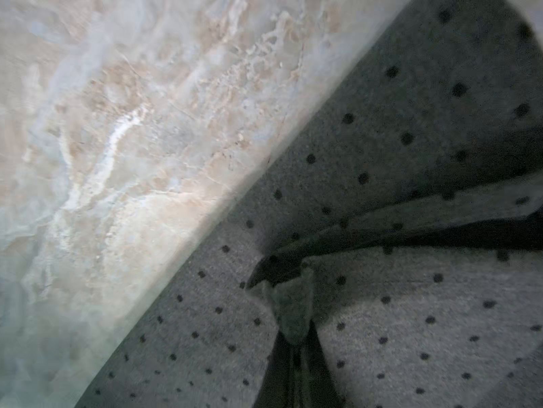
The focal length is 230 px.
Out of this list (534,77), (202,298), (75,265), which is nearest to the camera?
(534,77)

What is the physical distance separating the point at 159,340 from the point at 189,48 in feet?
0.552

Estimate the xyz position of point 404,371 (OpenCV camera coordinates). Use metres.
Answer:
(0.076, 0.088, 0.123)

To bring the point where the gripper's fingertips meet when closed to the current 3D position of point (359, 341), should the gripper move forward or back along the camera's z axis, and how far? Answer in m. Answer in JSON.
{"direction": "forward", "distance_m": 0.031}

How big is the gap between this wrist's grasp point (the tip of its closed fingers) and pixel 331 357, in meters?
0.058

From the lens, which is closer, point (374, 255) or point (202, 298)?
point (374, 255)

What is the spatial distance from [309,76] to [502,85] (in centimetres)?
8.0

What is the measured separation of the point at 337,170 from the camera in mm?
110

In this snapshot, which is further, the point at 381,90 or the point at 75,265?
the point at 75,265

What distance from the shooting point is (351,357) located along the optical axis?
0.425 feet

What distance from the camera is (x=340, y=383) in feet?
0.443

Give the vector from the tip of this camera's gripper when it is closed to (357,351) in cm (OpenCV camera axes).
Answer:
(4.1, 2.9, 3.3)

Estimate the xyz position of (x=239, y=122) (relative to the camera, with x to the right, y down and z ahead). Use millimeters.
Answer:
(-15, -38, 116)

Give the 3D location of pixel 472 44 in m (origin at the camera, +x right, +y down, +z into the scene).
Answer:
(0.081, -0.060, 0.084)

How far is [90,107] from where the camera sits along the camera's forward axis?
5.27 inches

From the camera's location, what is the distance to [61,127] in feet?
0.466

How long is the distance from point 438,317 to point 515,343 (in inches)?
1.51

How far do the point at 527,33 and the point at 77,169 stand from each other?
22.8cm

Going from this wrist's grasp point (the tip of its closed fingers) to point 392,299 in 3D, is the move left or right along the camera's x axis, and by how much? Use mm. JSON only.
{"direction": "right", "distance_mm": 55}

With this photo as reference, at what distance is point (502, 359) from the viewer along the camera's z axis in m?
0.108

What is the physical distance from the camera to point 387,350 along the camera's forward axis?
4.83 inches

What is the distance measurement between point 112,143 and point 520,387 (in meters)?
0.254

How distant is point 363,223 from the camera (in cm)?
11.1

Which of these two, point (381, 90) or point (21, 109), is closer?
point (381, 90)

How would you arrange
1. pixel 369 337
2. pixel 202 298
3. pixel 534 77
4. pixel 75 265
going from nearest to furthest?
1. pixel 534 77
2. pixel 369 337
3. pixel 202 298
4. pixel 75 265

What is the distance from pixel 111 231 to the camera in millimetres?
153

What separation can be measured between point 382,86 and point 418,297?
9.8 cm
